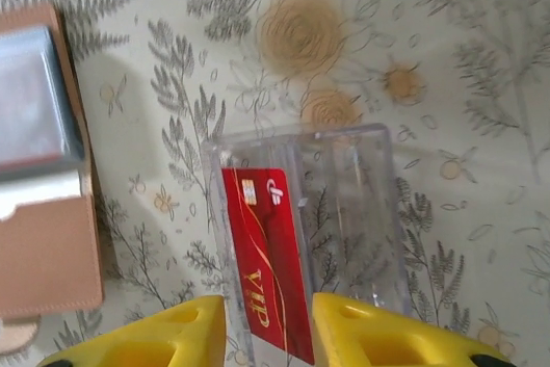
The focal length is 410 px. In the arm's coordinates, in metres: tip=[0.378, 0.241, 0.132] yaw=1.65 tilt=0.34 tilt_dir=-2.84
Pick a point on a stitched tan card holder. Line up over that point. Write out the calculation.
Stitched tan card holder: pixel (30, 263)
Where the gripper would land: (280, 226)
Offset right in the image: about -0.134 m
Offset up in the image: about -0.031 m
Image right, in the arm's axes = (cos(yaw), sin(yaw)) = (cos(1.65), sin(1.65)) = (-0.079, 0.997)
Image up, in the arm's axes = (-sin(yaw), cos(yaw)) = (-0.997, -0.079)
Move = offset right * image right + offset up * image up = -0.134 * (-0.079, 0.997) + (-0.031) * (-0.997, -0.079) = (0.041, -0.131) m
New position = tip + move = (0.378, 0.241) + (0.041, -0.131) = (0.419, 0.110) m
Distance to move = sqrt(0.041^2 + (-0.131)^2) = 0.137 m
Lined up already (within 0.02 m)? 0.137 >= 0.02, so no
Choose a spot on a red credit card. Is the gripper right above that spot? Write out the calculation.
Red credit card: pixel (257, 190)
Where the gripper would land: (280, 226)
Offset right in the image: about -0.011 m
Offset up in the image: about 0.013 m
Image right, in the arm's axes = (cos(yaw), sin(yaw)) = (cos(1.65), sin(1.65)) = (-0.079, 0.997)
Image up, in the arm's axes = (-sin(yaw), cos(yaw)) = (-0.997, -0.079)
Move = offset right * image right + offset up * image up = -0.011 * (-0.079, 0.997) + 0.013 * (-0.997, -0.079) = (-0.012, -0.012) m
New position = tip + move = (0.378, 0.241) + (-0.012, -0.012) = (0.366, 0.229) m
Distance to move = sqrt((-0.012)^2 + (-0.012)^2) = 0.017 m
Lined up (within 0.02 m)? 0.017 < 0.02, so yes
